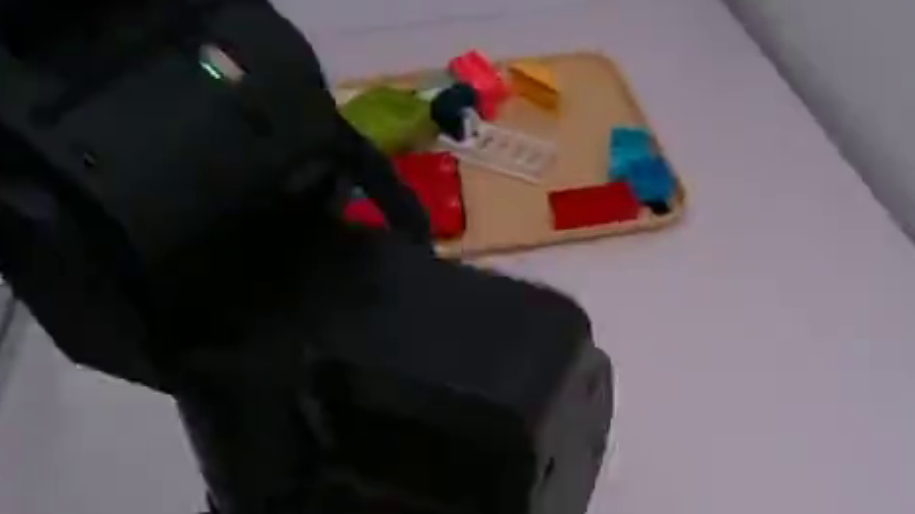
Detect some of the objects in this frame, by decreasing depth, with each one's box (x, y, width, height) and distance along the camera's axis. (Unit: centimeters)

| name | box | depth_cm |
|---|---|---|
| orange block | [509, 61, 51, 49] | 70.1 |
| red block | [448, 51, 63, 69] | 69.5 |
| white plastic brick | [440, 124, 118, 58] | 65.6 |
| dark blue block | [430, 82, 47, 59] | 65.0 |
| green block | [340, 86, 98, 69] | 64.7 |
| blue block | [609, 128, 49, 52] | 63.5 |
| wooden tray | [342, 53, 343, 204] | 61.6 |
| red block | [344, 153, 121, 86] | 60.5 |
| blue block | [622, 155, 53, 49] | 60.0 |
| red block | [548, 180, 92, 51] | 59.2 |

